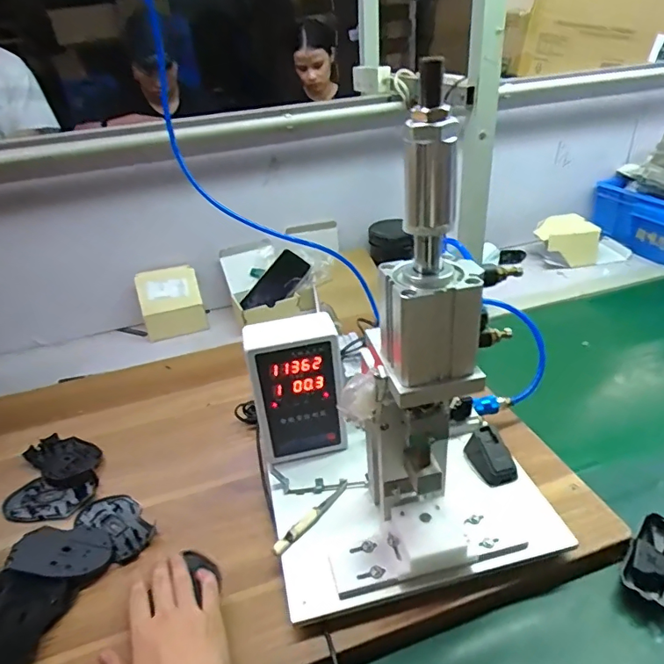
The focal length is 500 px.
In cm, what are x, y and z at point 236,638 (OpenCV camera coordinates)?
(-9.2, 29.8, 48.2)

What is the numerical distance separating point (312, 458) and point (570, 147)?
1072 mm

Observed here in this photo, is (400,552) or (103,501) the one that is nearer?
(400,552)

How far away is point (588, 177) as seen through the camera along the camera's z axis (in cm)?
130.5

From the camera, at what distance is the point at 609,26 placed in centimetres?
113.8

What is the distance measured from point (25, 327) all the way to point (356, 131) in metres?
0.799

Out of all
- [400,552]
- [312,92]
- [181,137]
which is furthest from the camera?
[312,92]

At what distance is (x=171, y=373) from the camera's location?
864 mm

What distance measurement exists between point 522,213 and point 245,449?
982mm

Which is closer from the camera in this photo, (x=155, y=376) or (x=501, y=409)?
(x=501, y=409)

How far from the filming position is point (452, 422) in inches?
25.49

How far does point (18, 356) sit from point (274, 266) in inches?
20.63

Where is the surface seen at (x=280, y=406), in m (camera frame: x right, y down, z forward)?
(-0.061, 0.089, 0.595)

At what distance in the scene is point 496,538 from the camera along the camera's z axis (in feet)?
1.689

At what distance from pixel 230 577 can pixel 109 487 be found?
22.0cm

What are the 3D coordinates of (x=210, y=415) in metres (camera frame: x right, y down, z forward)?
(-0.187, 0.129, 0.764)

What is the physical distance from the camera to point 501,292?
3.693ft

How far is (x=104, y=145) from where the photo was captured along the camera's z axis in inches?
32.05

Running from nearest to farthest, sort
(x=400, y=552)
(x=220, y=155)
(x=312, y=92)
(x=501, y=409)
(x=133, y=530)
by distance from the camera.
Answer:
1. (x=400, y=552)
2. (x=133, y=530)
3. (x=501, y=409)
4. (x=220, y=155)
5. (x=312, y=92)

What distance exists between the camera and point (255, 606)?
1.663 feet

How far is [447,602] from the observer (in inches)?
19.45

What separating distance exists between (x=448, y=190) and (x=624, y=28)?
1.185 meters

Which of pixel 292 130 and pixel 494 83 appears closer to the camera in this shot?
pixel 494 83
